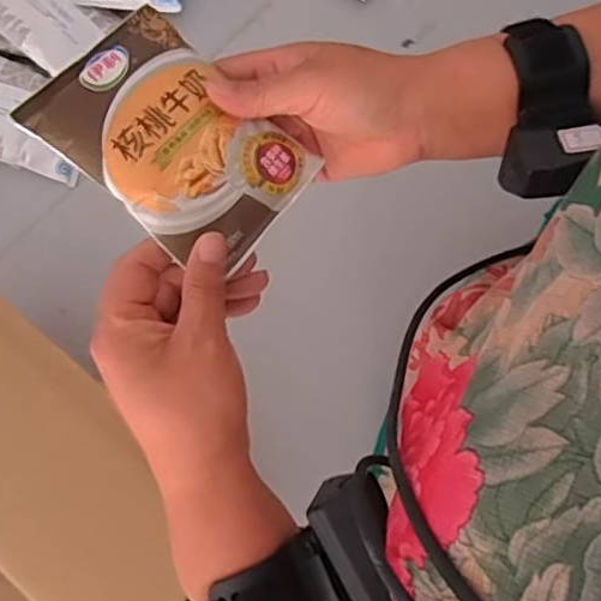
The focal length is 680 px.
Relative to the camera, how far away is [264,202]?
0.35m

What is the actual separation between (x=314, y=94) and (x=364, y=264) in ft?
0.93

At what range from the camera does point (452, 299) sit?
1.373 ft

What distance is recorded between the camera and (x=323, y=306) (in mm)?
599

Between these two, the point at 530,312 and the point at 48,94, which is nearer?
the point at 530,312

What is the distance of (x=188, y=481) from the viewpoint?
30.6 centimetres

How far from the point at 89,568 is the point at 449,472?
31.7 cm

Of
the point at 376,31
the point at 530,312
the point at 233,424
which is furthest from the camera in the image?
the point at 376,31

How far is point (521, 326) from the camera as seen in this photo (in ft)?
0.84

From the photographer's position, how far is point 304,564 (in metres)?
0.31

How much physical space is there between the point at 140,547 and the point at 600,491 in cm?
35.2

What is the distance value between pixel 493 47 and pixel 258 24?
0.36 meters

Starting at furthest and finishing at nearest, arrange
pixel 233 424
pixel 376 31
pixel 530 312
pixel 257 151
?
pixel 376 31
pixel 257 151
pixel 233 424
pixel 530 312

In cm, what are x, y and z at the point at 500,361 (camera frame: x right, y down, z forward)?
(7.6, 2.2, 25.5)

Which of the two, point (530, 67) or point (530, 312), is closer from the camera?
point (530, 312)

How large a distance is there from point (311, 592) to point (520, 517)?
128 millimetres

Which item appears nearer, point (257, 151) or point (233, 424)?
point (233, 424)

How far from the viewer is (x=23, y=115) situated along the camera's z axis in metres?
0.32

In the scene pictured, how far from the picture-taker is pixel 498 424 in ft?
0.77

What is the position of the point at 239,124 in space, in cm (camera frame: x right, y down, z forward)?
(-3.1, -9.3, 34.9)

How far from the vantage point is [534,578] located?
20.2 centimetres

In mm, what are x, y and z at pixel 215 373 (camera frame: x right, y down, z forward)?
(-38, 32, 310)

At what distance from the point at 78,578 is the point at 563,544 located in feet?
1.19
